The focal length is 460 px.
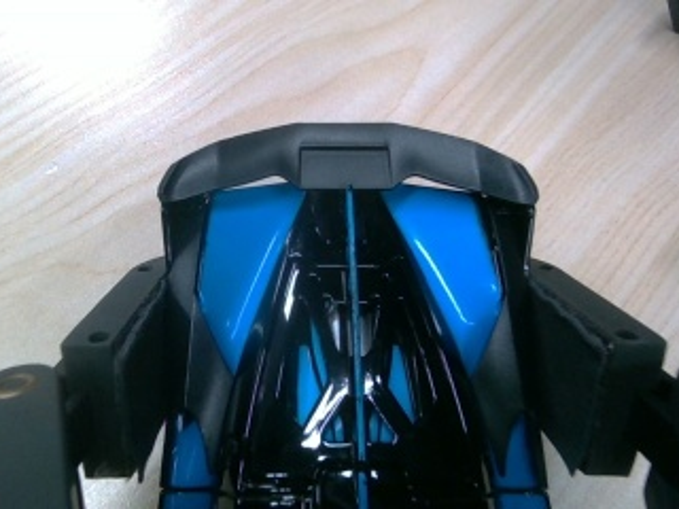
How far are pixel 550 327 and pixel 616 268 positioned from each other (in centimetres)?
6.0

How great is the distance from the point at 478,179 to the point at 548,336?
2.8cm

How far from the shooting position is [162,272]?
0.268 feet

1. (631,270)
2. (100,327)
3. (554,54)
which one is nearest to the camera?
(100,327)

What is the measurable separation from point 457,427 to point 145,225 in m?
0.09

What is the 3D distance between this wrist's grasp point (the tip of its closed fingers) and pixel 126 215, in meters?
0.06

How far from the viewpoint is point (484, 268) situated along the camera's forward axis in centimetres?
7.8

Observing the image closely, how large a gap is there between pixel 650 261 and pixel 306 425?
103 millimetres

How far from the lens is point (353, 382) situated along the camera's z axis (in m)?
0.07

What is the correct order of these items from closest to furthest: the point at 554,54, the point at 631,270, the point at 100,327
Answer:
the point at 100,327, the point at 631,270, the point at 554,54

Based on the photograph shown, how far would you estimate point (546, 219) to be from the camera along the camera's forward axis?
0.13 meters

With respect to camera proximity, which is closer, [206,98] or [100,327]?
[100,327]

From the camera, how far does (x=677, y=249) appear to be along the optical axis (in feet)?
0.42

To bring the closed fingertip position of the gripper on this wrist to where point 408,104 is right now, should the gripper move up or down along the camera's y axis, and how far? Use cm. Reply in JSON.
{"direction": "up", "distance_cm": 5.1}

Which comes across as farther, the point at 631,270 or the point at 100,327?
the point at 631,270

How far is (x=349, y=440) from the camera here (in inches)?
2.71

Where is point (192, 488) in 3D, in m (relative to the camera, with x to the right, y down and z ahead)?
(-0.022, 0.035, 0.066)

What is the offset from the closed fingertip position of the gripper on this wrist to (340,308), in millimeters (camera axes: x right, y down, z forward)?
(2, 1, -40)

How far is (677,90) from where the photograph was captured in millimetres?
150

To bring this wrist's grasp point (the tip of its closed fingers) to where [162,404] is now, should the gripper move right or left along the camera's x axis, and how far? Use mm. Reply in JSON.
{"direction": "left", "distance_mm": 28}

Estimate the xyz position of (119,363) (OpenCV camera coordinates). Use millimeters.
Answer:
(-30, 15, 60)

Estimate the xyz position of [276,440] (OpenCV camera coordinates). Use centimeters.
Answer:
(-0.9, 2.8, 6.8)

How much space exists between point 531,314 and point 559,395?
1.3cm

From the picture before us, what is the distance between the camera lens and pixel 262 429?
0.224 feet

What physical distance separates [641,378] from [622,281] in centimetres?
6.5

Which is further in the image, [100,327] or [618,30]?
[618,30]

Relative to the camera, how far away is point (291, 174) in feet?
0.26
